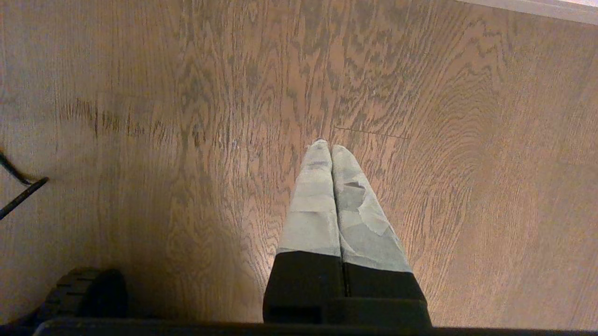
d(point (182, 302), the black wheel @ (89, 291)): 16.5 cm
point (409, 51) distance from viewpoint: 48.7 cm
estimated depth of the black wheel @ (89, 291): 47.6 cm
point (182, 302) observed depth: 58.3 cm
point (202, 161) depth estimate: 52.1 cm
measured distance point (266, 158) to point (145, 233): 26.3 cm
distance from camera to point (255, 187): 53.3 cm
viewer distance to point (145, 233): 54.9 cm
